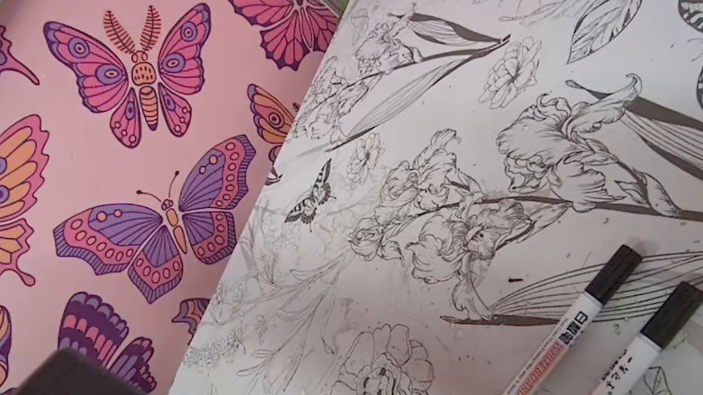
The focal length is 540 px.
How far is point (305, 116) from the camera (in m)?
0.738
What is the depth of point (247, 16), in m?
0.781
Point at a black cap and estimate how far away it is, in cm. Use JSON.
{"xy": [680, 307], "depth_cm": 28.1}
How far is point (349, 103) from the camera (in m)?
0.659
